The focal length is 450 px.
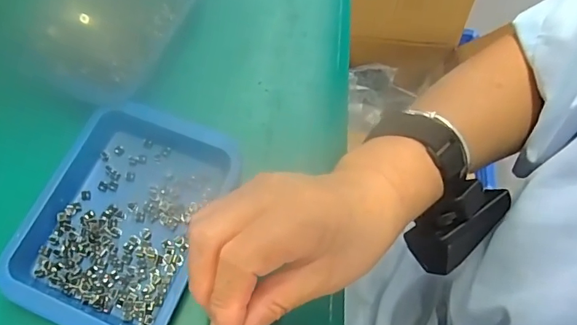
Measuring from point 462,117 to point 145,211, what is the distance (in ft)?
0.739

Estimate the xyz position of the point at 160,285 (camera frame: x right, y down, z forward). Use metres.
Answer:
(-0.085, 0.082, 0.293)

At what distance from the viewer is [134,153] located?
1.100 feet

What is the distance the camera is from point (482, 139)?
1.027 ft

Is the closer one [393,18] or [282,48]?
[282,48]

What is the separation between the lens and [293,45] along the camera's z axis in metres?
0.395

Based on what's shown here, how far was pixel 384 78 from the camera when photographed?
1166 millimetres

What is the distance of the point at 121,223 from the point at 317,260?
164mm

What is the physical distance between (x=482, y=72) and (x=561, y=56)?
5.0cm

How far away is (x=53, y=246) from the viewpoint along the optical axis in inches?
11.78

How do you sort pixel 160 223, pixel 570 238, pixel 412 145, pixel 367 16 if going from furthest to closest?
1. pixel 367 16
2. pixel 160 223
3. pixel 412 145
4. pixel 570 238

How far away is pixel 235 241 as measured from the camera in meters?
0.190

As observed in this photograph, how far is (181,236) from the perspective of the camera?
30.9cm

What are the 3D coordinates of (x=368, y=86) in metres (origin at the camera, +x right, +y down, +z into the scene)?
(0.199, -0.189, 1.171)

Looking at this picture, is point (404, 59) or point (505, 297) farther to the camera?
point (404, 59)

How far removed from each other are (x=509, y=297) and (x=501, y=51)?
174 millimetres

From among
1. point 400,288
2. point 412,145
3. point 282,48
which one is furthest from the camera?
point 400,288

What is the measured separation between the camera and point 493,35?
1.088m

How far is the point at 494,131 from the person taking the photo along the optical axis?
0.313 metres

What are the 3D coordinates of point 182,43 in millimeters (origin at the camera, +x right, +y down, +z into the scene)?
(-107, -118, 450)

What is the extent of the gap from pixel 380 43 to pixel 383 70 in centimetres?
7.2

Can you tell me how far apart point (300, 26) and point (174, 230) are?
0.684ft

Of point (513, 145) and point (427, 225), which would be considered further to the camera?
point (513, 145)
